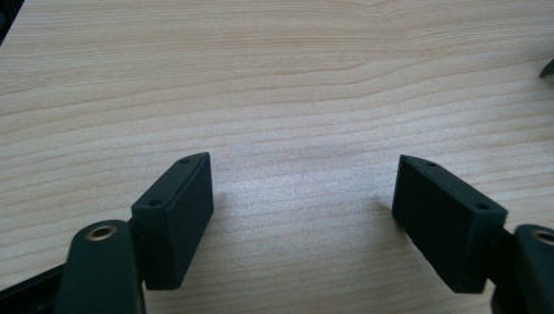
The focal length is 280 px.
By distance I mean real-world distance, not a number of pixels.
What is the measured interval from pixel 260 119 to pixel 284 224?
0.05 meters

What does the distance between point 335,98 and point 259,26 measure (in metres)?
0.06

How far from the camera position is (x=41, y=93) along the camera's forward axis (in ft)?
0.44

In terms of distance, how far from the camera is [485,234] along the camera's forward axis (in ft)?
0.21

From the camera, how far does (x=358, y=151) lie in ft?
0.40

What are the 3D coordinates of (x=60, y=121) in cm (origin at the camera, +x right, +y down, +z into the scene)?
(-9.9, -1.7, 12.8)

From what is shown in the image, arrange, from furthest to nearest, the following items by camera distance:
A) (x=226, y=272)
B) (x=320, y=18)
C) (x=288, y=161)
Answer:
(x=320, y=18), (x=288, y=161), (x=226, y=272)

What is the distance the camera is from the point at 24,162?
11.8 cm

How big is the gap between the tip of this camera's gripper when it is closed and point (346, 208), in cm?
2.2

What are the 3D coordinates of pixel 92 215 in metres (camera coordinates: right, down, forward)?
(-0.071, 0.022, 0.108)

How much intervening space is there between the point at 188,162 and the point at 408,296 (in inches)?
3.32

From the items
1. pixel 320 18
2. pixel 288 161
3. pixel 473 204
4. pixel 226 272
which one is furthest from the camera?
pixel 320 18

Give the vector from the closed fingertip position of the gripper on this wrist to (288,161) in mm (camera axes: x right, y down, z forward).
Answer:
(-5, -6, 6)

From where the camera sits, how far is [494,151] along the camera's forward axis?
12.2cm

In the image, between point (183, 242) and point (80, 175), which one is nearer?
point (183, 242)

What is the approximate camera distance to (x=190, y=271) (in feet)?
0.32

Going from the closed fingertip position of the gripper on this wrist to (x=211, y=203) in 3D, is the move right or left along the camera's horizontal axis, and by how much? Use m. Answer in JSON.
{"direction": "left", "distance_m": 0.033}

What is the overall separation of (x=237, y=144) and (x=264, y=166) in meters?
0.02

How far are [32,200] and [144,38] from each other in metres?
0.10

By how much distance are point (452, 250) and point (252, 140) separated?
8.2 centimetres

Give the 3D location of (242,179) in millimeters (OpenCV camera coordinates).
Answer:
(-14, 9, 115)

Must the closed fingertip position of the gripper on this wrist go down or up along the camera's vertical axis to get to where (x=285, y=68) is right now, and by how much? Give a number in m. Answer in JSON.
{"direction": "up", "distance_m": 0.053}

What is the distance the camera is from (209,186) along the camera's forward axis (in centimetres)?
9.0

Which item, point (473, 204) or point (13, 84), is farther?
point (13, 84)

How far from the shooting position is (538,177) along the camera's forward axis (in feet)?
0.38

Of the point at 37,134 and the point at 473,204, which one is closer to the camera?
the point at 473,204

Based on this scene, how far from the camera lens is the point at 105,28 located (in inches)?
6.22
